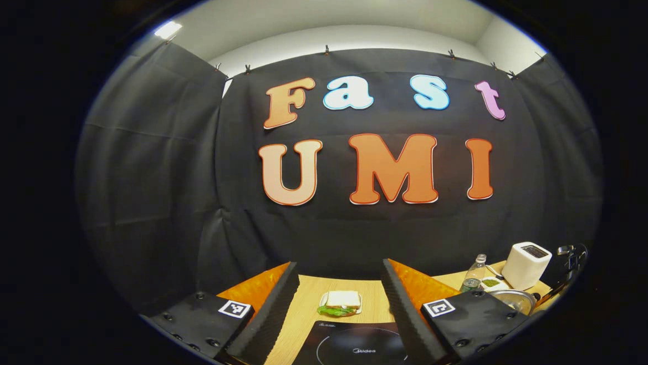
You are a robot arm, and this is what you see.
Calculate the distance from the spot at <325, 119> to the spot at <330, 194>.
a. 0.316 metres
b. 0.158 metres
a. 0.316 metres
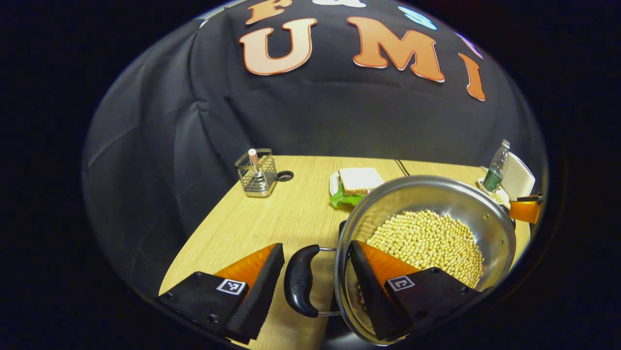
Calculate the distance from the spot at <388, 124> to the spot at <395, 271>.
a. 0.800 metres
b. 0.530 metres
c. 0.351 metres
b. 0.530 metres
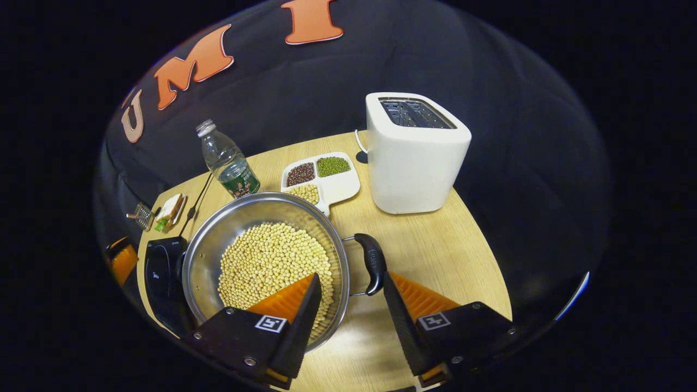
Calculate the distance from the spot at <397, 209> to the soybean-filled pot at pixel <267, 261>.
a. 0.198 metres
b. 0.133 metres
a. 0.198 metres
